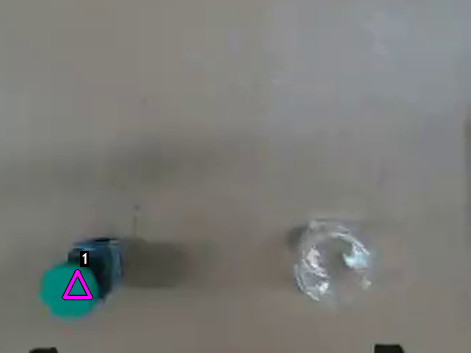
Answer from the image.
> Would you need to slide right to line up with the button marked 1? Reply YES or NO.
NO.
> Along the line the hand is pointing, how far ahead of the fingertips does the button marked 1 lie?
0.18 m.
